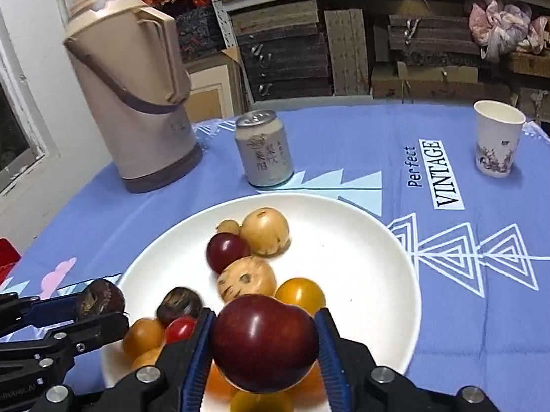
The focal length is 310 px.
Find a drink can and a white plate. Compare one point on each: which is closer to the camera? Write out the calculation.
Drink can: pixel (264, 149), depth ~ 36.6 cm
White plate: pixel (368, 262), depth ~ 25.1 cm
Comparison: 25.1 < 36.6
Closer: white plate
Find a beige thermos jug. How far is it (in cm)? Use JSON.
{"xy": [137, 96], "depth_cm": 37.4}
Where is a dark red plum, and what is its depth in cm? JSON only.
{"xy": [265, 342], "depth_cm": 9.9}
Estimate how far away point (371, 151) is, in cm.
41.2
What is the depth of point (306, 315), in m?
0.112
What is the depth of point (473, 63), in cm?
86.6
